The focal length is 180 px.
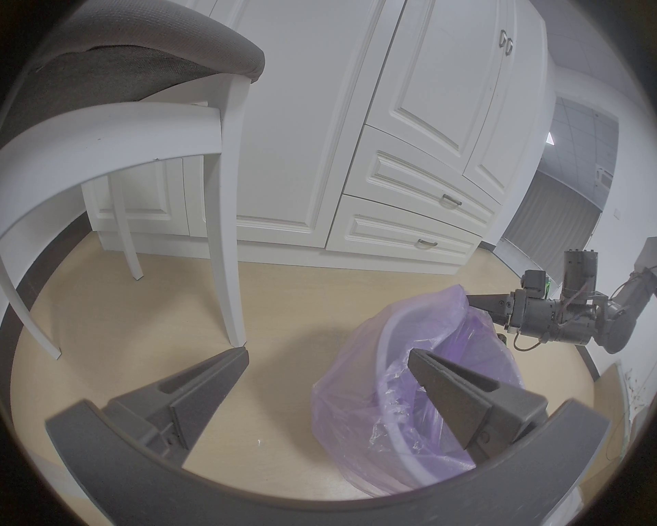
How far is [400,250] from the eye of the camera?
0.634 metres

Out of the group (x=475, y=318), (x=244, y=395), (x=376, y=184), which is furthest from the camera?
(x=376, y=184)

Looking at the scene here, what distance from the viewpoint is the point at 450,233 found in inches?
25.05

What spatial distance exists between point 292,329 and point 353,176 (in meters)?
0.409

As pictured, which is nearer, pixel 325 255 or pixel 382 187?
pixel 382 187

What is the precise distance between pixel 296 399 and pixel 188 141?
15.24 inches

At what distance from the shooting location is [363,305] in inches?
20.54

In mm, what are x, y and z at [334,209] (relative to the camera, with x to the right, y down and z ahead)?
(18, -148, 477)

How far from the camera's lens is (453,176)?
47.4 centimetres

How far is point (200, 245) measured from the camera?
0.456 meters

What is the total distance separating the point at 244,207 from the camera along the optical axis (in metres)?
0.416

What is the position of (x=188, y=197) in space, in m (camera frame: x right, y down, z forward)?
(-0.348, -0.164, 0.357)

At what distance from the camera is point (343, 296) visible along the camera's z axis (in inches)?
21.04

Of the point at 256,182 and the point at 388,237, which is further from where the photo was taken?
the point at 388,237

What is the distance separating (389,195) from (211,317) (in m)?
0.566

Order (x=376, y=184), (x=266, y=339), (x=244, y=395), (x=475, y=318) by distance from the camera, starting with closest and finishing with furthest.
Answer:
(x=475, y=318), (x=244, y=395), (x=266, y=339), (x=376, y=184)

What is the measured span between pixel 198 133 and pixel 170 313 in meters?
0.412

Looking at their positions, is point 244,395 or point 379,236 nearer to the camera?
point 244,395

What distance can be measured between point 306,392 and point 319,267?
0.394m

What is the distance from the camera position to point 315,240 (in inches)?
20.79

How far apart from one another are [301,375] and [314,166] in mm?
463

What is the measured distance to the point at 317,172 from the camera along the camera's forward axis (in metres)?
0.403

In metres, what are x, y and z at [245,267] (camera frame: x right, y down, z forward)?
(-0.252, 0.013, 0.512)
